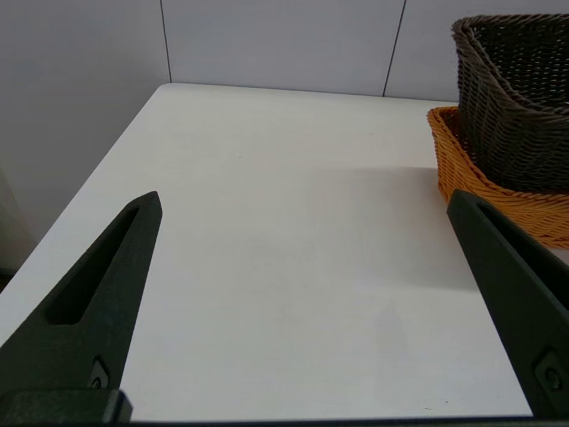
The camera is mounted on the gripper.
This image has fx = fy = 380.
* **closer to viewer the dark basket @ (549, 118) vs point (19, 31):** the dark basket @ (549, 118)
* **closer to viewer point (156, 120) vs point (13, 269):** point (156, 120)
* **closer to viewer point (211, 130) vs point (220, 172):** point (220, 172)
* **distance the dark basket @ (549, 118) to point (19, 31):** 80 centimetres
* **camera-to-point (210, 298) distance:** 34 centimetres
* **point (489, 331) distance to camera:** 33 centimetres
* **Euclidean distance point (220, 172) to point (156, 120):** 17 centimetres
